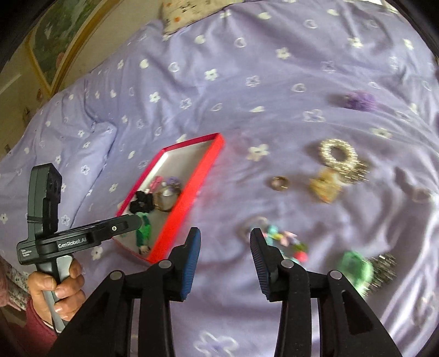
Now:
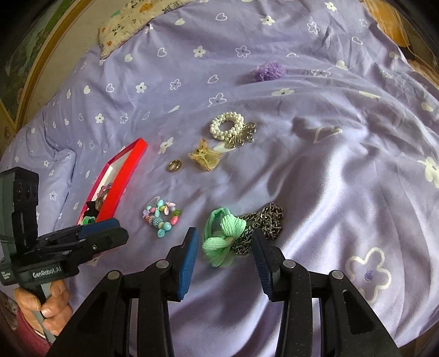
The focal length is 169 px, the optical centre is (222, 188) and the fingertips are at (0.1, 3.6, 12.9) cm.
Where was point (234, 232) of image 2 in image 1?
[368, 278]
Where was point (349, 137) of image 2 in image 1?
[437, 206]
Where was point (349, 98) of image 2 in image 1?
[432, 160]
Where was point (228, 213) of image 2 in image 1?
[364, 260]
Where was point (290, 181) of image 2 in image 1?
[404, 238]
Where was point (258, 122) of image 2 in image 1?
[368, 161]
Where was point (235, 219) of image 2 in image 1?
[369, 267]
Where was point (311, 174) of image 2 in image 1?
[418, 234]
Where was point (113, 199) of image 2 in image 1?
[186, 202]
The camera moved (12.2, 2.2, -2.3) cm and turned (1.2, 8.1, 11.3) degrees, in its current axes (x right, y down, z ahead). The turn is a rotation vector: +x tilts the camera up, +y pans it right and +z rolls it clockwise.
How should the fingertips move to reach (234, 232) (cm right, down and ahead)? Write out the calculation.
Match in image 1: (368, 278)
Lens distortion: too large to triangulate
Estimated depth ≈ 13.2 cm
Right of the camera = (x − centre x) × depth ÷ focal length = (234 − 222) × 13.2 ÷ 169 = 0.9 cm
Down from the camera = (y − centre y) × depth ÷ focal length = (232 − 188) × 13.2 ÷ 169 = 3.4 cm
From the fingertips = (right, down, depth) − fingertips = (0.9, 3.4, 13.2) − (0.1, 3.6, 12.9) = (0.8, -0.2, 0.3) cm
Between the fingers? yes
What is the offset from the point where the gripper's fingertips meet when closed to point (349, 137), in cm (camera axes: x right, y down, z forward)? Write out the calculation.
Match in image 1: (437, 206)
Lens distortion: too large to triangulate
Estimated depth ≈ 12.5 cm
Right of the camera ≈ 12.4 cm
Down from the camera ≈ -4.9 cm
From the fingertips = (right, down, depth) − fingertips = (12.4, -4.9, 12.5) − (0.1, 3.6, 12.9) = (12.3, -8.5, -0.4) cm
Between the fingers? no
